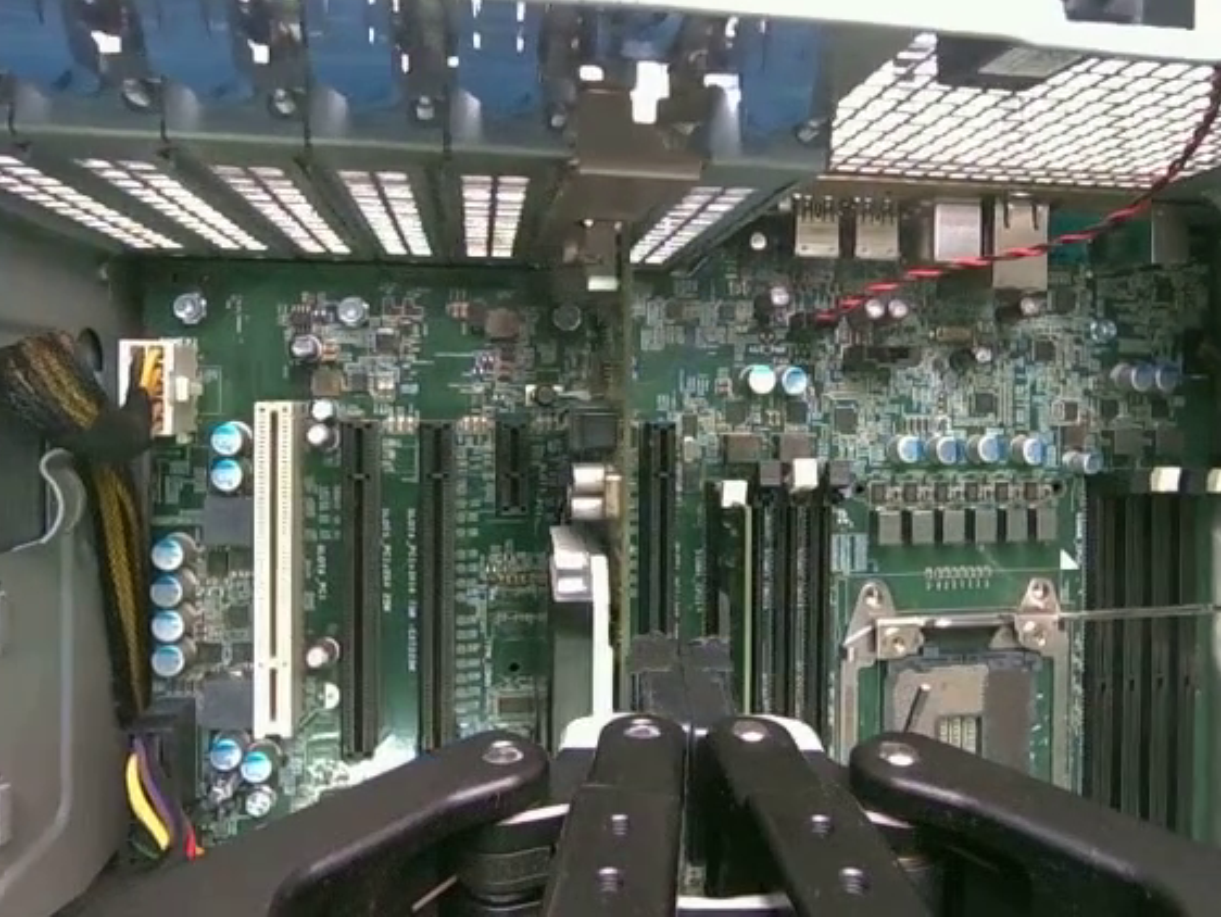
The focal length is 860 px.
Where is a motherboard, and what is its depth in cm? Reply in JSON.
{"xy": [439, 483], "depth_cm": 23.1}
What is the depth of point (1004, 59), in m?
0.117
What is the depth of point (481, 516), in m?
0.241
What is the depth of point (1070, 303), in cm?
27.3
